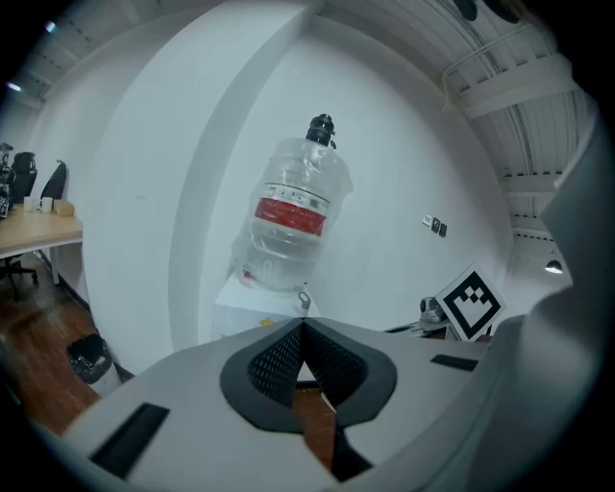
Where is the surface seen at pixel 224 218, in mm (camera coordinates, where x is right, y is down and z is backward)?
(-349, -109, -565)

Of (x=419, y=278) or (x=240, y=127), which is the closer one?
(x=240, y=127)

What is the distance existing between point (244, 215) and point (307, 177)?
35.8 cm

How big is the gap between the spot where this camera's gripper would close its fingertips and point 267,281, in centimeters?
31.1

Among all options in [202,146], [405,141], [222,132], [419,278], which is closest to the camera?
[202,146]

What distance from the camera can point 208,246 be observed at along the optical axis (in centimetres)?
55.8

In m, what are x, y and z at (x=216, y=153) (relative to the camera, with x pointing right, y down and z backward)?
(-0.314, -0.319, -0.411)

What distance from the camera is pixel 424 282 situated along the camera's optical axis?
2.822ft

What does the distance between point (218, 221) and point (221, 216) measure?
0.079 ft

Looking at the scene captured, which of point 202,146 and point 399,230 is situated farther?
point 399,230

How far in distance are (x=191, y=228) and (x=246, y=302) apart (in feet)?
1.015

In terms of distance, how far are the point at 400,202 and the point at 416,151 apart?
41.6 cm

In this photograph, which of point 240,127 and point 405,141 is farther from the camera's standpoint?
point 405,141

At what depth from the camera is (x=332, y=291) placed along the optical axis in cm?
71.3

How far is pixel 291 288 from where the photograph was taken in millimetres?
429

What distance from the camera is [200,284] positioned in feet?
1.860

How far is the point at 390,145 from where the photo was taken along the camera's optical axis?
2.229ft

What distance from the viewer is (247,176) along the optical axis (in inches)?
22.19

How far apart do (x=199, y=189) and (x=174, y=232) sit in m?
0.161

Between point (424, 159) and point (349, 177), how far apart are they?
0.827 meters

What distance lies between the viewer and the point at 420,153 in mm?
730

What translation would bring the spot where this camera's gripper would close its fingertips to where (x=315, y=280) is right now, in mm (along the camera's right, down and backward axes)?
(36, 121, -577)

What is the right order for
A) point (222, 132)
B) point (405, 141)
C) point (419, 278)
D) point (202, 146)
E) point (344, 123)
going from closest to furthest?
point (202, 146) → point (222, 132) → point (344, 123) → point (405, 141) → point (419, 278)

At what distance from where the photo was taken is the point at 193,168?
0.320 meters

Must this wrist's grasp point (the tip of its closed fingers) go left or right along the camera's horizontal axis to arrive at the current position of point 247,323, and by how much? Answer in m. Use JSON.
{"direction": "left", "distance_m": 0.159}

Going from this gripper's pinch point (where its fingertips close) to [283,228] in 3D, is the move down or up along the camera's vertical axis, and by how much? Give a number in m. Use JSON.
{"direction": "up", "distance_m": 0.093}

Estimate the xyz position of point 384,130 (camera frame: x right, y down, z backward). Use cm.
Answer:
(46.0, -67.1, -66.1)
